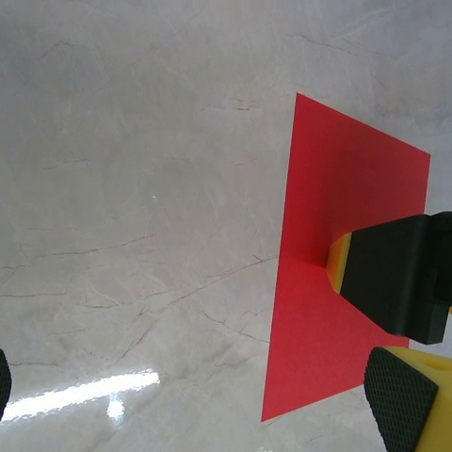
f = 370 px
Measured along the approach axis, the fingertips are short of the red paper sheet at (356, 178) by seventeen centimetres.
To reach the red paper sheet, the hand has to go right.
